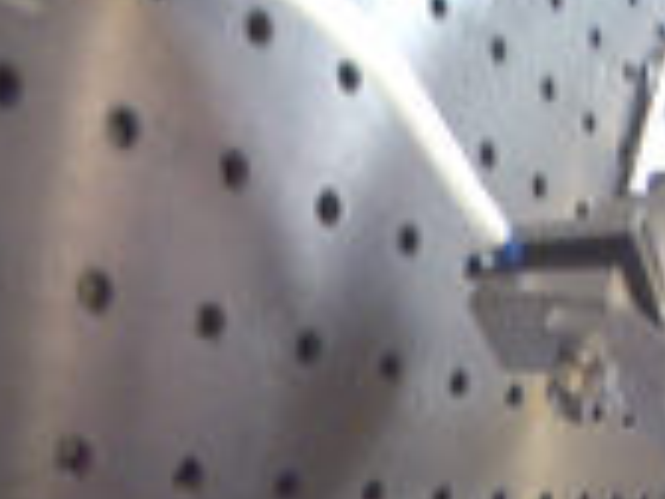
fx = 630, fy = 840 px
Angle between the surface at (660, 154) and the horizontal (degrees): 4°
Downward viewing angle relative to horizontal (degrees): 57°
